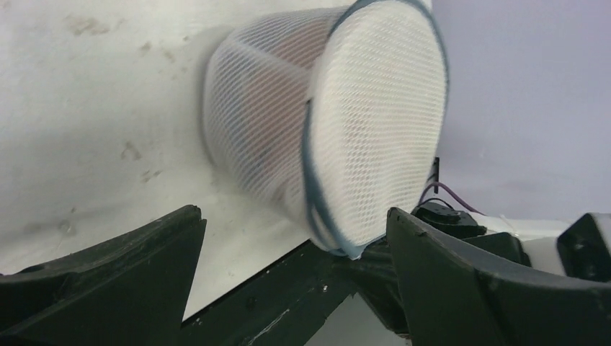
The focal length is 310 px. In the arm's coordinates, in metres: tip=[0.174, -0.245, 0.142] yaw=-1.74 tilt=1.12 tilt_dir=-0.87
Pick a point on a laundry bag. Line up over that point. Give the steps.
Laundry bag: at (325, 89)
Where the gripper would land: (155, 185)
Error right in the picture ≈ 0.026 m
Error up in the picture ≈ 0.060 m
Picture right, in the arm's axes = (cos(yaw), sin(yaw)) = (cos(-1.74), sin(-1.74)) = (-0.168, -0.986)
Picture up, in the arm's axes = (-sin(yaw), cos(yaw)) = (0.986, -0.168)
Move = error right × picture right + error up × picture up = 0.026 × (-0.168, -0.986) + 0.060 × (0.986, -0.168) = (0.055, -0.036) m
Goal = tip + move = (0.174, -0.245) + (0.055, -0.036) = (0.229, -0.281) m
Distance to move = √(0.055² + (-0.036)²) = 0.066 m
Already lined up (within 0.02 m)? 0.066 ≥ 0.02, so no
